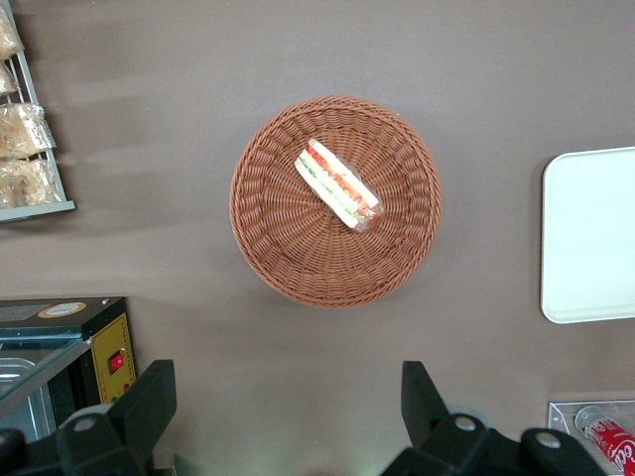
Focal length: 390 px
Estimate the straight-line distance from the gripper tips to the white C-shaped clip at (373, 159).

white C-shaped clip not found

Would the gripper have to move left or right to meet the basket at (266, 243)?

left

